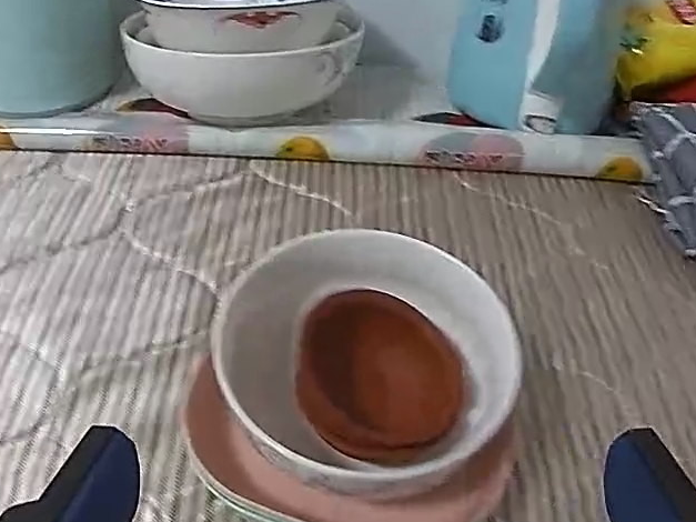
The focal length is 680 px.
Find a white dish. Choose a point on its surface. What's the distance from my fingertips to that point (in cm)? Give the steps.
Where the fingertips would meet: pixel (370, 431), depth ≈ 13.1 cm
White dish: pixel (207, 84), depth ≈ 46.6 cm
Ahead = object depth - fingertip depth = 46.6 - 13.1 = 33.5 cm
Right of the fingertips ≈ -11.7 cm
Down from the fingertips ≈ -15.4 cm
Distance = √(ahead² + right² + down²) = √(33.5² + (-11.7)² + (-15.4)²) = 38.7 cm
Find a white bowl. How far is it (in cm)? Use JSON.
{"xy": [182, 24], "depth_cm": 46.2}
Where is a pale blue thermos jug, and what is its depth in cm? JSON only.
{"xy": [40, 20], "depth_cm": 48.0}
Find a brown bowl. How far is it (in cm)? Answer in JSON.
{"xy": [380, 381], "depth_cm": 28.4}
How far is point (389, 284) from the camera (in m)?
0.31
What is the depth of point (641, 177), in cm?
51.8
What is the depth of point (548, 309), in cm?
40.8
